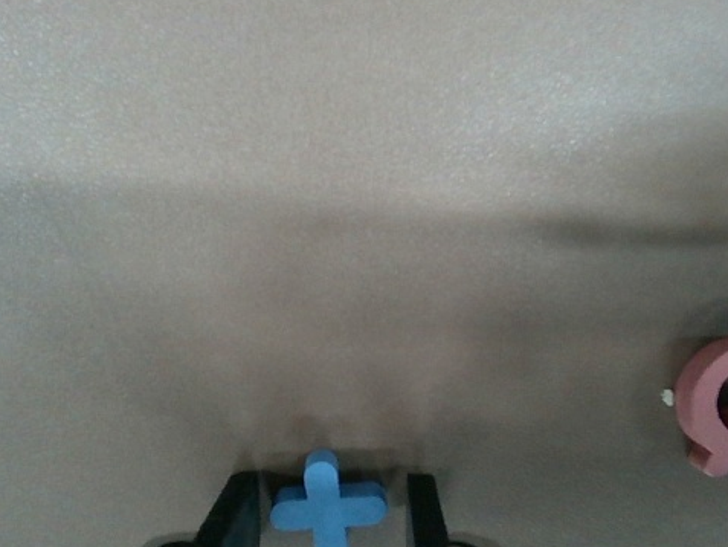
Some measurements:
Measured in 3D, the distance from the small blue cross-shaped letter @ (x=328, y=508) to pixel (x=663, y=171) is 12 cm.
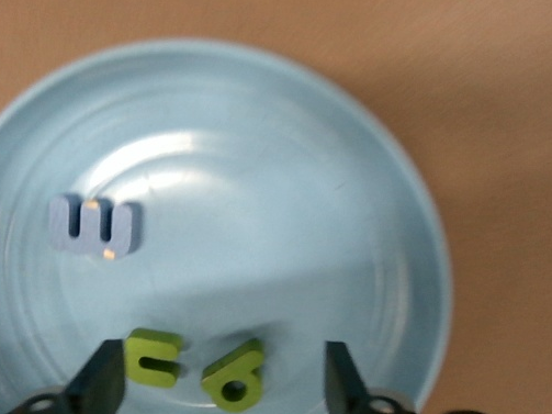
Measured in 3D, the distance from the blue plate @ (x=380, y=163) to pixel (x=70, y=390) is 12 cm.
